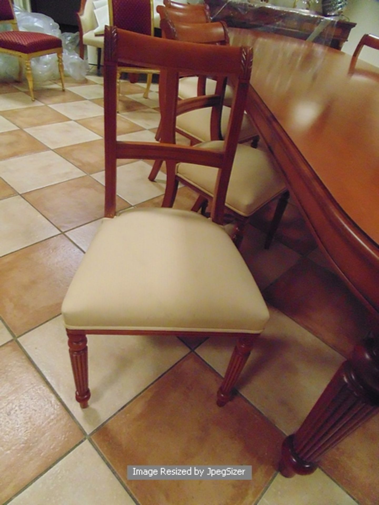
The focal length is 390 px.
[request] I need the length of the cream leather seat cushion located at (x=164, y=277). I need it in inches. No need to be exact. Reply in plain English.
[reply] Probably 17 inches.
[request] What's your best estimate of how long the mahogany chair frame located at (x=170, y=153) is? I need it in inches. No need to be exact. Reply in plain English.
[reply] I'd put the mahogany chair frame located at (x=170, y=153) at 39 inches.
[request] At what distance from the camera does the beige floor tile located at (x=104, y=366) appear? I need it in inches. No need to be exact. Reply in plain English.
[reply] It's roughly 49 inches from the lens.
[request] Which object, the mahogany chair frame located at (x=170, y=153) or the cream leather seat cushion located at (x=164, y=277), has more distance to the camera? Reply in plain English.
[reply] The mahogany chair frame, it's more distant.
